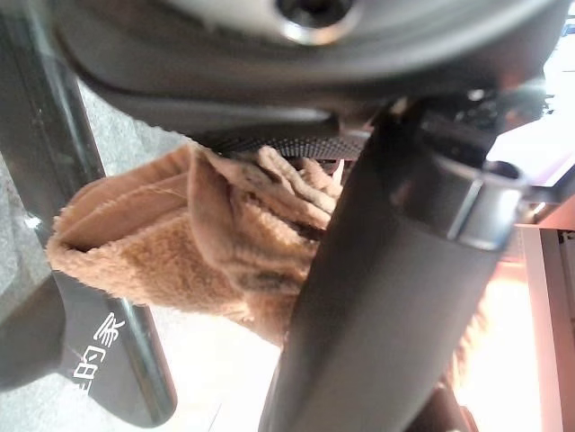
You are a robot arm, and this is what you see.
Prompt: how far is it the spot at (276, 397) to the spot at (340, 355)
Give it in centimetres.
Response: 3.1 centimetres

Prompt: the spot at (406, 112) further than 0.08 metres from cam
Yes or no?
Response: no

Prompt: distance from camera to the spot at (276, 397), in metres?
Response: 0.085 metres

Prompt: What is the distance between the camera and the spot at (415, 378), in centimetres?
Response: 6.6 centimetres

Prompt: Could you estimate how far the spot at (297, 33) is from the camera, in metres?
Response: 0.044 metres

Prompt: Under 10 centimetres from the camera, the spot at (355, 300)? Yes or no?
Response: yes

